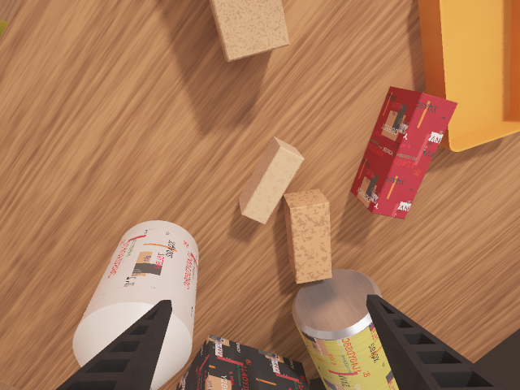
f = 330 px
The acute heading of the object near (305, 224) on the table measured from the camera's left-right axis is 83°.
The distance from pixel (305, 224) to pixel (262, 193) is 4.4 cm.
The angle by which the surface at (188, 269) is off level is 90°.
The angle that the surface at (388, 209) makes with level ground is 0°.
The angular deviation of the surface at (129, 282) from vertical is 0°.
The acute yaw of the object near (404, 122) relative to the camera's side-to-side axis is 75°.
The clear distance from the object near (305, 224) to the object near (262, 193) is 1.1 cm.
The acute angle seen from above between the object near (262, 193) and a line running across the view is 61°.
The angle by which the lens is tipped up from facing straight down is 24°.
